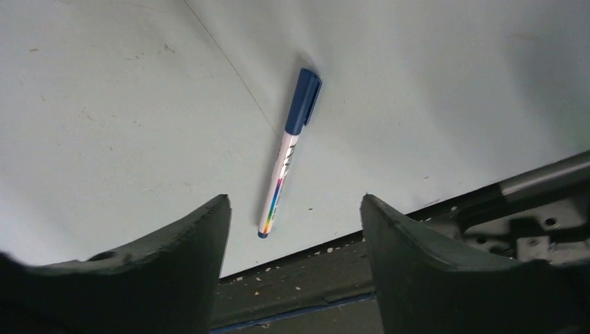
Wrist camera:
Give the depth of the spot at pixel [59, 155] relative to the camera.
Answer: It's roughly 0.261 metres from the lens.
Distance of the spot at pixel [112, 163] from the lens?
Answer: Approximately 0.253 metres.
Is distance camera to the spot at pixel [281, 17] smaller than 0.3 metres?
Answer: yes
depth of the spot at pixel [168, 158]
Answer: It's roughly 0.237 metres from the lens.
